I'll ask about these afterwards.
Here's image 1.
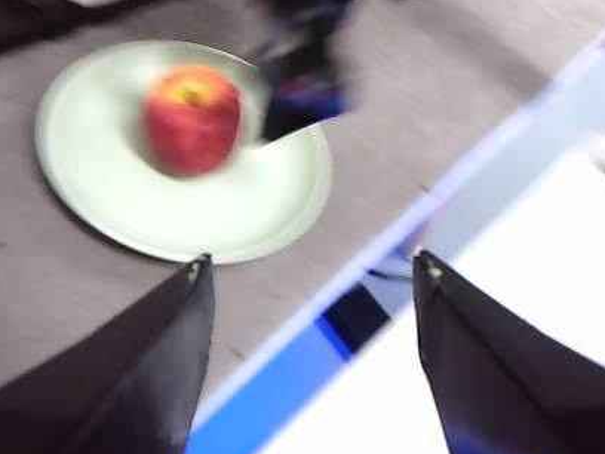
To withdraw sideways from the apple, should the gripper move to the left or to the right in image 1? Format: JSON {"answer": "right"}
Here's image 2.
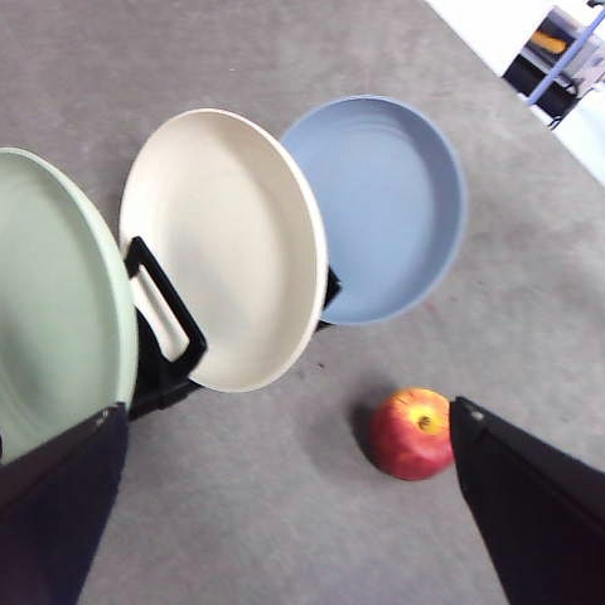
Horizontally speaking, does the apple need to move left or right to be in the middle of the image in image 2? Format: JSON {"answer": "left"}
